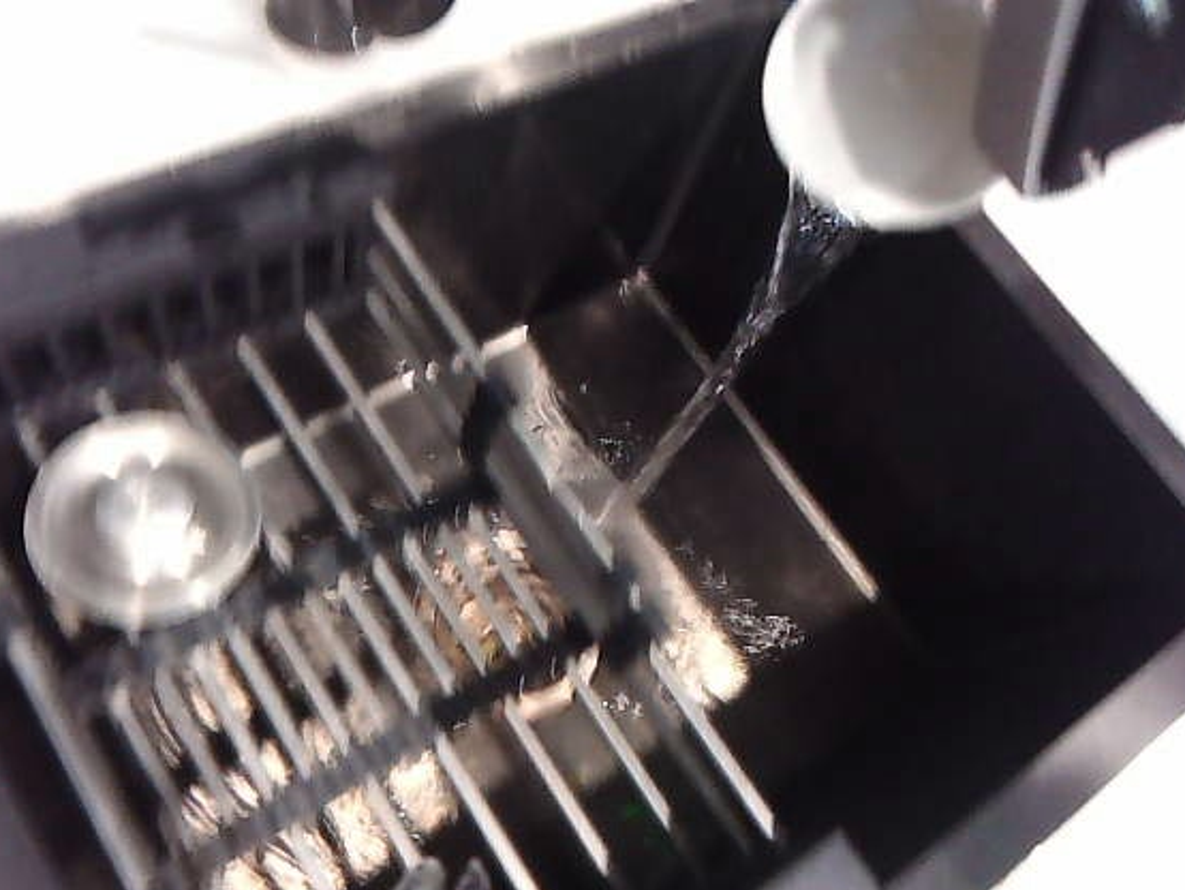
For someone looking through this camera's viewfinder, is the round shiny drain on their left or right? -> left
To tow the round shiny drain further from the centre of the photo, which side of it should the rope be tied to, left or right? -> left
